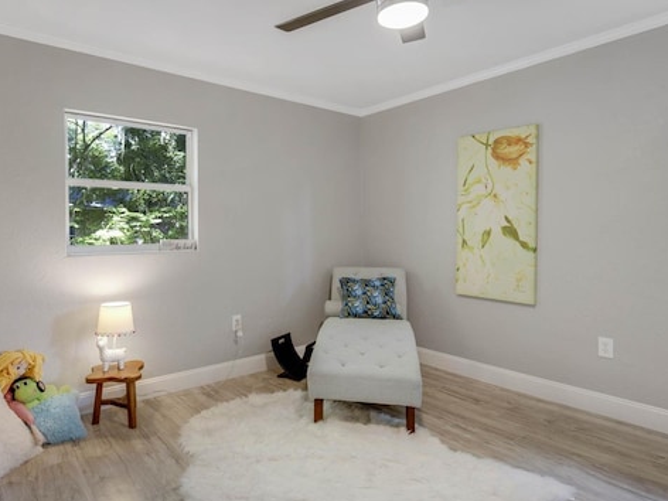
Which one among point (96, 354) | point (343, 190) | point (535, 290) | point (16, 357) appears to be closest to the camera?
point (16, 357)

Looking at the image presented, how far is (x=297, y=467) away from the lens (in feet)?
6.91

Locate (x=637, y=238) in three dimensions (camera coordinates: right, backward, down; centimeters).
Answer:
(182, -276, -7)

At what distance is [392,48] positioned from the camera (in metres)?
2.88

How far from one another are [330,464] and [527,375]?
1.80m

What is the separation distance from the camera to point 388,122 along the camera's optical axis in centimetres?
411

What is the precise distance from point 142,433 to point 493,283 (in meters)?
2.68

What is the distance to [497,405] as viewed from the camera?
3.01m

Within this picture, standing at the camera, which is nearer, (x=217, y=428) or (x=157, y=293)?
(x=217, y=428)

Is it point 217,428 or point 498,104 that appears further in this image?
point 498,104

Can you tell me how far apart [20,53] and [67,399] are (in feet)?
6.87

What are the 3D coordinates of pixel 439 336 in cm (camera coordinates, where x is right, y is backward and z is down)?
(90, -379, 74)

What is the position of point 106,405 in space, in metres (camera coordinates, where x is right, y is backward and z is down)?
(-1.52, -2.69, 1.03)

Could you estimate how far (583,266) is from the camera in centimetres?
298

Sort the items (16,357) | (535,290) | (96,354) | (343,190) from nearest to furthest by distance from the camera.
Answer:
(16,357)
(96,354)
(535,290)
(343,190)

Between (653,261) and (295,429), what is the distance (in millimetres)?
2339

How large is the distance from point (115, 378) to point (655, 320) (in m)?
3.23

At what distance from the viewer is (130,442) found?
7.58 ft

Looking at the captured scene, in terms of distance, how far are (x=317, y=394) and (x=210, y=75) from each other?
2471 mm

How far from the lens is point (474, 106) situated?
348 cm

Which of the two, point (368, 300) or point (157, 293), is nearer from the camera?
point (157, 293)

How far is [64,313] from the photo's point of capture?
256 centimetres

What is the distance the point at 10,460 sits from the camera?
1.96 meters
